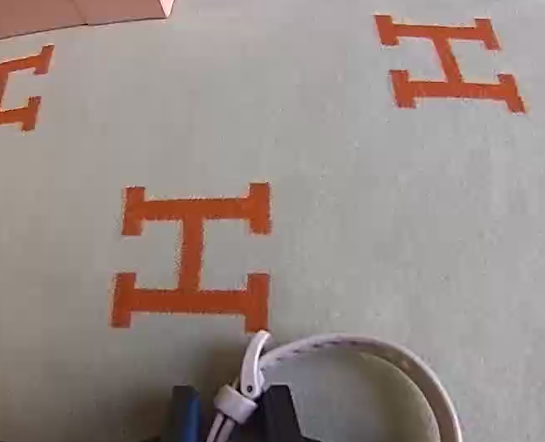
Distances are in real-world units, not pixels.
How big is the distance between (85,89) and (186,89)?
4.0cm

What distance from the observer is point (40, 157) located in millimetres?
166

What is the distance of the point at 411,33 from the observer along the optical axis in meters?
0.17

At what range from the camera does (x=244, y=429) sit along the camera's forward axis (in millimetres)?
123

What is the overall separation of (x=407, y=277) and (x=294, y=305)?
0.107 feet

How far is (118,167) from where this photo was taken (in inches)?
6.30

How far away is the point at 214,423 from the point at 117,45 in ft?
0.48

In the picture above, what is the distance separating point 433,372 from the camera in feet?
0.41

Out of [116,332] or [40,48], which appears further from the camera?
[40,48]

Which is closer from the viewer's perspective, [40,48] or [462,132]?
[462,132]

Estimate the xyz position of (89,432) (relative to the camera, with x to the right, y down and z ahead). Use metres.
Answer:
(-0.051, 0.059, 0.126)

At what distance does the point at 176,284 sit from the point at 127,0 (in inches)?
4.49

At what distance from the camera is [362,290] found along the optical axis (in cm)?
13.6

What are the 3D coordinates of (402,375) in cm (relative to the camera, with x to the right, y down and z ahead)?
(3.5, 4.0, 12.5)

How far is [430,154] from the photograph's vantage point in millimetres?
151

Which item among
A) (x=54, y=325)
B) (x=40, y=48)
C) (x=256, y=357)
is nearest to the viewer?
(x=256, y=357)

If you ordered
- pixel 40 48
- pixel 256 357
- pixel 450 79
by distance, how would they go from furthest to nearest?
pixel 40 48 → pixel 450 79 → pixel 256 357

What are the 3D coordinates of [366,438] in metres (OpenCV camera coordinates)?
(0.025, 0.055, 0.120)

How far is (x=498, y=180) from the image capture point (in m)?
0.14

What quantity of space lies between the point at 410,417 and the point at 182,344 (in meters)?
0.07

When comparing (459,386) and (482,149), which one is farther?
(482,149)

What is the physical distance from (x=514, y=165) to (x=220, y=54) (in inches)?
4.21

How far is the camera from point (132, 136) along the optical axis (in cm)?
16.4
